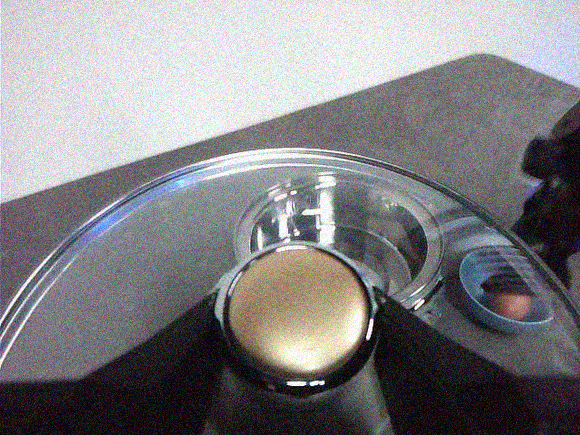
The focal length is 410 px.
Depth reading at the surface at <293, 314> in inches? The depth is 3.9 inches.
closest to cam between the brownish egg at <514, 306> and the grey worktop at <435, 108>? The brownish egg is nearer the lens.
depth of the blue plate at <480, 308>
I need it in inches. It's roughly 18.9 inches from the lens.
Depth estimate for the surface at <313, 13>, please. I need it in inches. The depth is 33.2 inches.
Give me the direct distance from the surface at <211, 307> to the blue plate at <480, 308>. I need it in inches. About 17.5 inches, straight-line.
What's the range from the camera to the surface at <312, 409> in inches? 4.0 inches.
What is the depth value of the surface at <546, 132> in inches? It's 31.9 inches away.
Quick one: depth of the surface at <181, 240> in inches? Maybe 7.6 inches.
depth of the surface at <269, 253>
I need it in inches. The surface at <269, 253> sits about 4.4 inches away.
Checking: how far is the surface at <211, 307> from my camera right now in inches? That's 4.5 inches.
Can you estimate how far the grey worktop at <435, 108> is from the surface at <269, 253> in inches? Approximately 35.3 inches.
